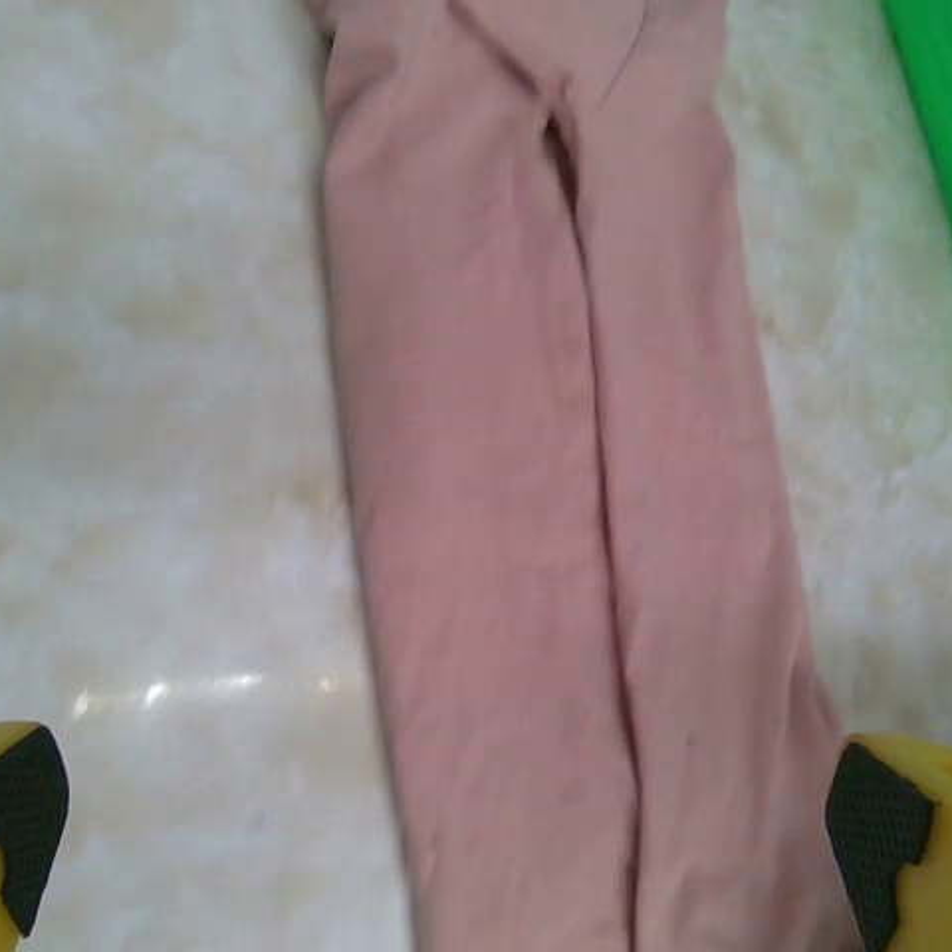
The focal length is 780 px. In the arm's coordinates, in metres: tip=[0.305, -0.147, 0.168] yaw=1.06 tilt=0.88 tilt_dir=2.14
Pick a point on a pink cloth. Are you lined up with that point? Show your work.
Pink cloth: pixel (613, 728)
Spot straight below the gripper: (175, 735)
Gap right in the picture ≈ 0.160 m
Gap up in the picture ≈ 0.003 m
Picture right, in the arm's axes = (cos(yaw), sin(yaw)) = (cos(1.06), sin(1.06)) = (0.489, 0.872)
Picture up, in the arm's axes = (-sin(yaw), cos(yaw)) = (-0.872, 0.489)
Move = gap right × picture right + gap up × picture up = 0.160 × (0.489, 0.872) + 0.003 × (-0.872, 0.489) = (0.076, 0.141) m
Goal = tip + move = (0.305, -0.147) + (0.076, 0.141) = (0.381, -0.006) m
Distance to move = √(0.076² + 0.141²) = 0.160 m
Lined up (within 0.02 m)? 0.160 ≥ 0.02, so no
